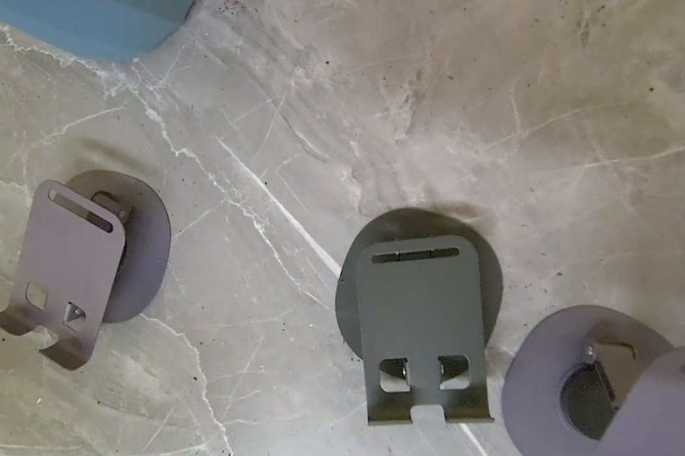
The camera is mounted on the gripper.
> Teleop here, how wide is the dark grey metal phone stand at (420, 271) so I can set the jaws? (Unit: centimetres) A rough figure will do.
About 8 cm.
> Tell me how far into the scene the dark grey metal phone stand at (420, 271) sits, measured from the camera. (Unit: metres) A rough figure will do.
It's 0.22 m away.
